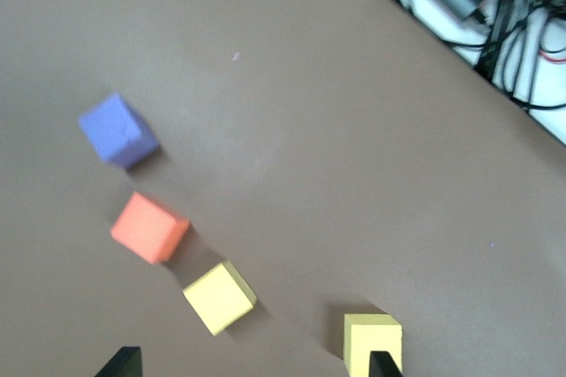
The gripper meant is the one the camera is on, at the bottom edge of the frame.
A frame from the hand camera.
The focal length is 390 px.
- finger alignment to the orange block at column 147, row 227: left: 14.9 centimeters, then up: 3.2 centimeters
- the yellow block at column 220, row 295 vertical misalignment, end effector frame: down: 4.8 centimeters
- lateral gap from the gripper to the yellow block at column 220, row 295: left: 6.1 centimeters
